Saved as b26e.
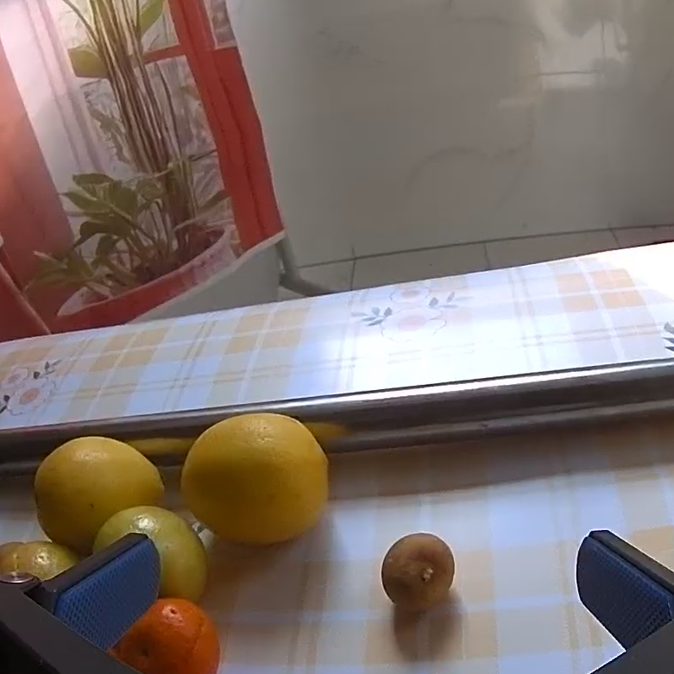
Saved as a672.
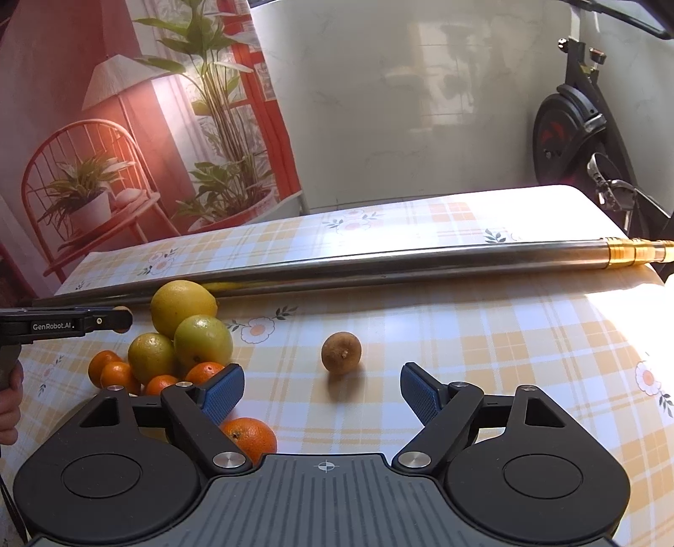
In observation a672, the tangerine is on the left.
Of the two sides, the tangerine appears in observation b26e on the left.
